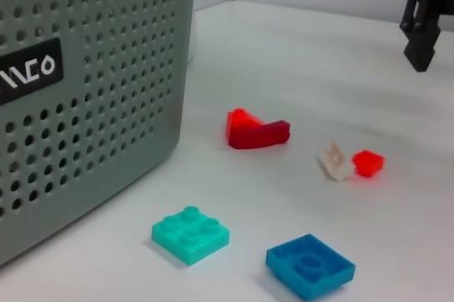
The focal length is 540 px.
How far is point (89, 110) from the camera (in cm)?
29.2
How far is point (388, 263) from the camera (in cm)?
29.8
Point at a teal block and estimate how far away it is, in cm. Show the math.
Location: (191, 234)
Endpoints: (166, 217), (214, 251)
Size in pixels = sqrt((214 - 166)^2 + (251 - 217)^2) = 59 px
Actual size: about 3.2 cm
Depth = focal length * actual size / size in pixels = 540 * 3.2 / 59 = 29.3 cm
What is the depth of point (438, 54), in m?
0.671
